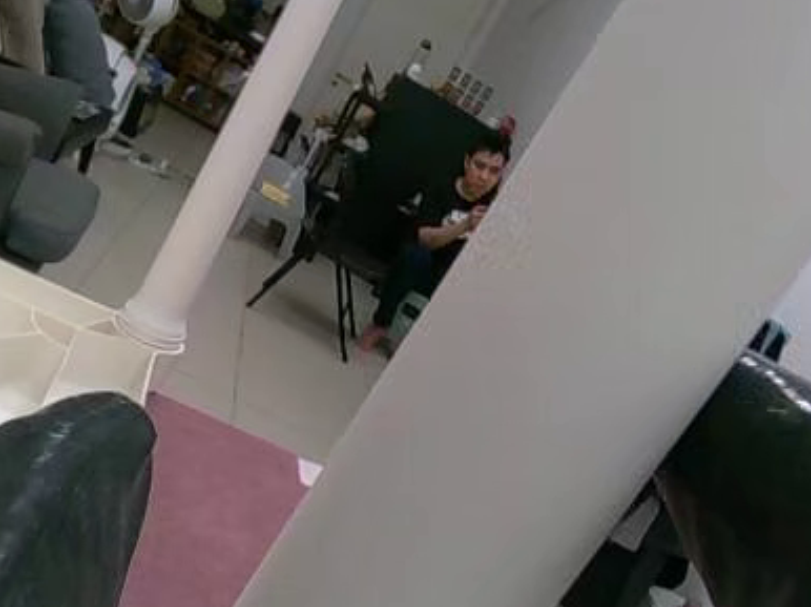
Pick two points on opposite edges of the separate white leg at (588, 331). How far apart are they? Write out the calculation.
Real size ~ 2.7 cm
Edge pixels: (469, 249), (696, 406)
Size in pixels = sqrt((696 - 469)**2 + (406 - 249)**2) = 276 px
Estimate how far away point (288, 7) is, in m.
0.55
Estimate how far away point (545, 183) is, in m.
0.08
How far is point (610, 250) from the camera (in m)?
0.08
